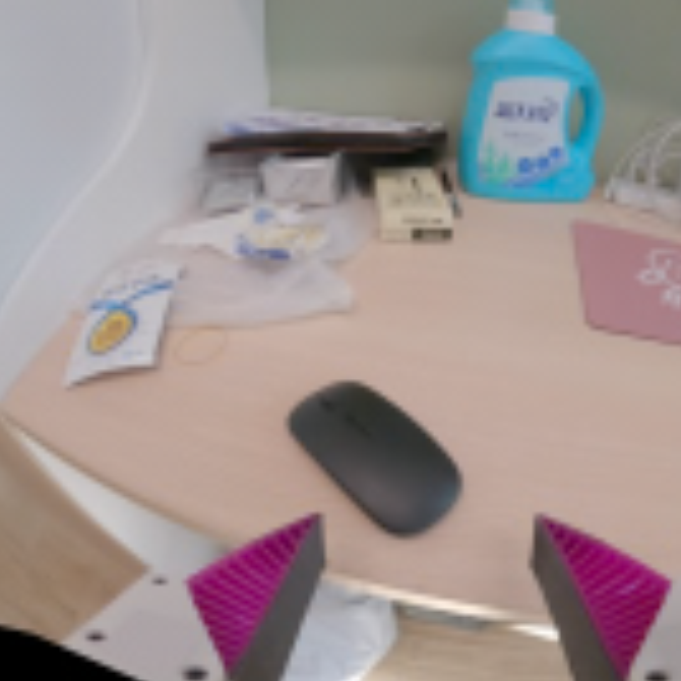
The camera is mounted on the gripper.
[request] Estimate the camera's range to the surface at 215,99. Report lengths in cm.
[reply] Looks like 54.7cm.
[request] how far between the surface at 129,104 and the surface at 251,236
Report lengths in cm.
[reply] The distance is about 25.0cm.
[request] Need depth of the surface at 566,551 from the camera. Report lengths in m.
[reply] It's 0.111m away.
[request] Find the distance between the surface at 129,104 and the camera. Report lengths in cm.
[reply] That's 41.5cm.
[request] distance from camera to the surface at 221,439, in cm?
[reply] 27.4cm from the camera.
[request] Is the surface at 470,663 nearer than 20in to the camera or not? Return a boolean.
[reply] false
